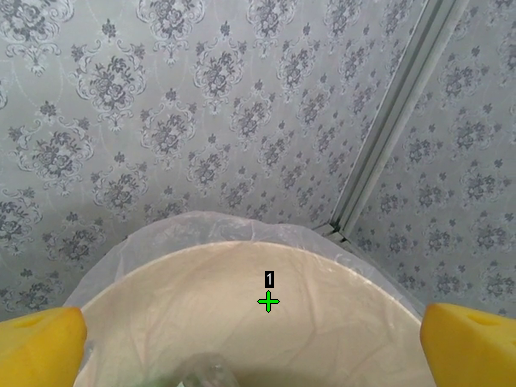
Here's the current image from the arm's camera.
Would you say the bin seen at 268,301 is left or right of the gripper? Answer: Right
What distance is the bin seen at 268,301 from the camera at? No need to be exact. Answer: ~30 cm
